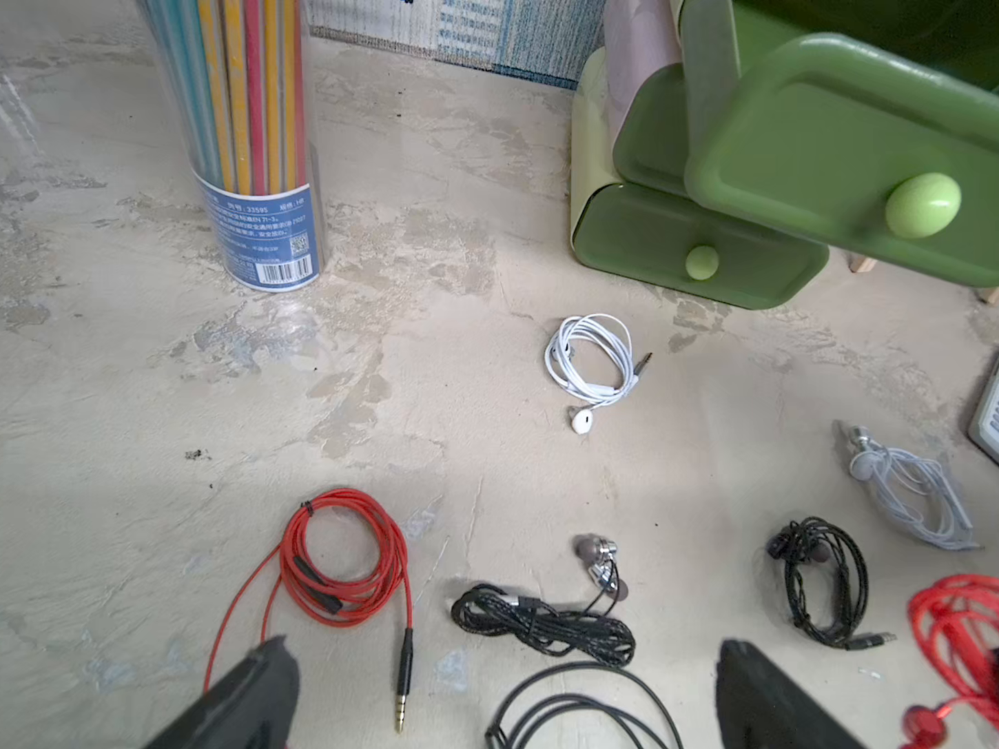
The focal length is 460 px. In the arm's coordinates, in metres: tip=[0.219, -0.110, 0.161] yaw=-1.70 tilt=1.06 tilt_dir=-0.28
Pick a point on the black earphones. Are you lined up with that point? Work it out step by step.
Black earphones: pixel (543, 626)
Where the gripper would land if it went straight down: (431, 696)
Error right in the picture ≈ 0.052 m
Error up in the picture ≈ 0.028 m
Picture right, in the arm's axes = (cos(yaw), sin(yaw)) = (cos(-1.70), sin(-1.70)) = (-0.129, -0.992)
Picture up, in the arm's axes = (-sin(yaw), cos(yaw)) = (0.992, -0.129)
Move = error right × picture right + error up × picture up = 0.052 × (-0.129, -0.992) + 0.028 × (0.992, -0.129) = (0.021, -0.055) m
New position = tip + move = (0.219, -0.110) + (0.021, -0.055) = (0.240, -0.165) m
Length of the move = √(0.021² + (-0.055)²) = 0.059 m
Lined up (within 0.02 m)? 0.059 ≥ 0.02, so no
